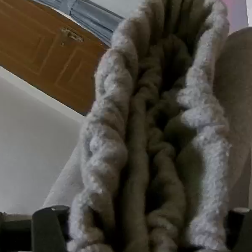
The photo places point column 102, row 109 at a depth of 0.10 m.
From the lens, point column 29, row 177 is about 2.55 m away.
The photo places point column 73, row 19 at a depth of 2.12 m.
